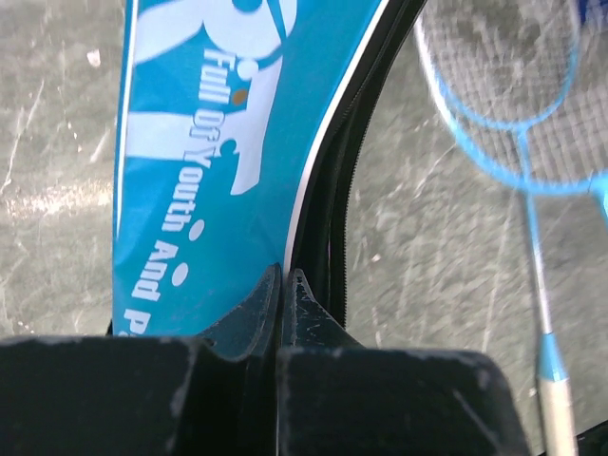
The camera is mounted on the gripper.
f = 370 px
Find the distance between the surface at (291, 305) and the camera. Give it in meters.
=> Approx. 0.102 m.
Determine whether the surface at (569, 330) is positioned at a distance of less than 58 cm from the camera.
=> Yes.
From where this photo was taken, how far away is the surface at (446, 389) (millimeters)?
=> Approx. 32 mm.
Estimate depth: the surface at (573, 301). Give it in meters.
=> Approx. 0.407 m.
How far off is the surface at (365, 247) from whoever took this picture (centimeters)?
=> Approx. 32.0 cm.
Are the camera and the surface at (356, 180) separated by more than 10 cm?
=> Yes.
